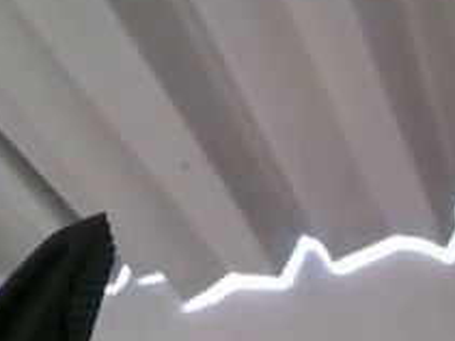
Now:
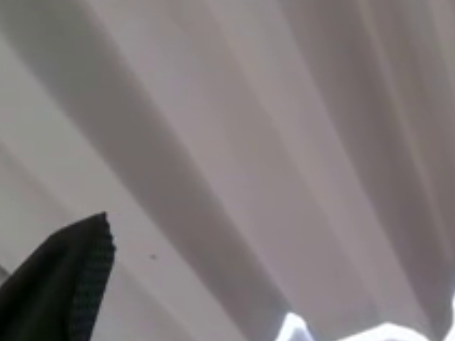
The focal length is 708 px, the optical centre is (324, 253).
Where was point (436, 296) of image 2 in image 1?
[441, 202]
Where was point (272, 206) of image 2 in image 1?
[292, 116]
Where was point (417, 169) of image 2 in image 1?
[422, 83]
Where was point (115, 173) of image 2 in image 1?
[154, 79]
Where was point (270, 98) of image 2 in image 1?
[293, 9]
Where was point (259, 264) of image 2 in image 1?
[279, 175]
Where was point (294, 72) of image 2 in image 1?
out of view
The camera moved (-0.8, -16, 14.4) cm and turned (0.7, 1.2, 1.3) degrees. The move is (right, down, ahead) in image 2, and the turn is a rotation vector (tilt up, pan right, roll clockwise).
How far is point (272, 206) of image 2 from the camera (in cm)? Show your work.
Match in image 1: (292, 116)
Lens distortion: small
With the camera's turn undone = (292, 116) rotated by (-0.7, -1.2, -1.3) degrees = (274, 126)
Shift in y = 126 - 206 = -80 px
Pixels from centre = 126 - 253 = -127 px
Depth = (focal length · move down - pixels from centre · move ahead) / shift = (708 · (-16) - (-127) · 14.4) / (-80) = (-11328 - (-1828.8)) / (-80) = -9499.2 / (-80) = 118.7 cm
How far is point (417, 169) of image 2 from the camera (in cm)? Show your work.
Match in image 1: (422, 83)
Lens distortion: small
With the camera's turn undone = (422, 83) rotated by (-0.7, -1.2, -1.3) degrees = (403, 91)
Shift in y = 91 - 169 = -78 px
Pixels from centre = 91 - 253 = -162 px
Depth = (focal length · move down - pixels from centre · move ahead) / shift = (708 · (-16) - (-162) · 14.4) / (-78) = (-11328 - (-2332.8)) / (-78) = -8995.2 / (-78) = 115.3 cm
